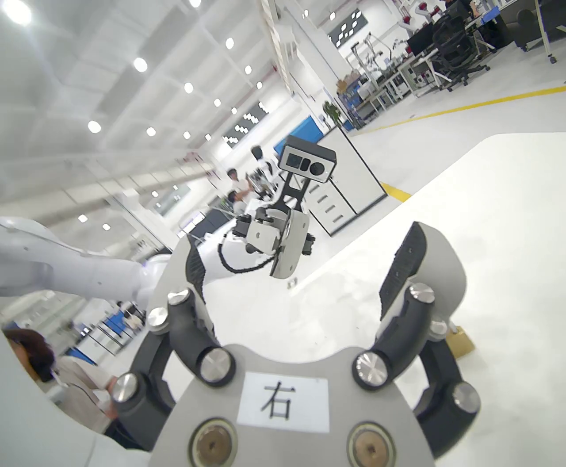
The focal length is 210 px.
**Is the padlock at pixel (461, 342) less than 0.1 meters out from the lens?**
no

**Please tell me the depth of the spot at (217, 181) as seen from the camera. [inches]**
245.1 inches

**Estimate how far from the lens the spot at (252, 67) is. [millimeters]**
5219 millimeters

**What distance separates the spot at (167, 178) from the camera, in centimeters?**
569.0 centimeters

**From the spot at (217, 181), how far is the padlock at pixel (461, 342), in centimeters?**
657.6 centimeters

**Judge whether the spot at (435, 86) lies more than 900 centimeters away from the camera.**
no

